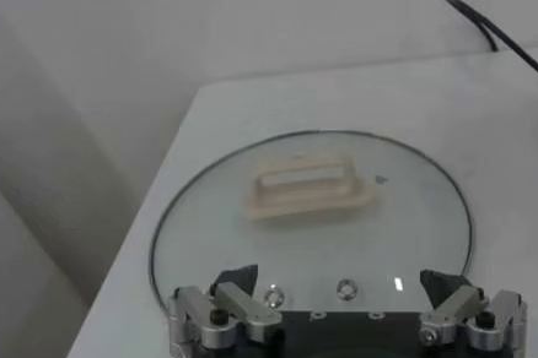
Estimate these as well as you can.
Question: Estimate the white handle at <307, 188>'s real width, not how big it looks in the image. [cm] Tell me briefly.
Answer: Looks like 4.4 cm.

Question: I need the length of the white handle at <307, 188>. [cm] Tell me briefly.
Answer: 9.5 cm end to end.

